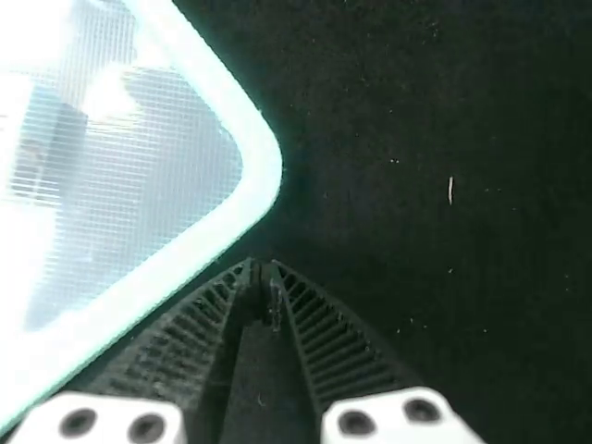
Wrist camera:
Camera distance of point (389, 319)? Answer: The depth is 17.2 centimeters.
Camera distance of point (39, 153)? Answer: The depth is 16.1 centimeters.
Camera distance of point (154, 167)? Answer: The depth is 16.3 centimeters.
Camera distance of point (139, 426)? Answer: The depth is 7.3 centimeters.
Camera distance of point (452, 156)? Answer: The depth is 17.6 centimeters.
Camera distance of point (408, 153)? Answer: The depth is 17.5 centimeters.
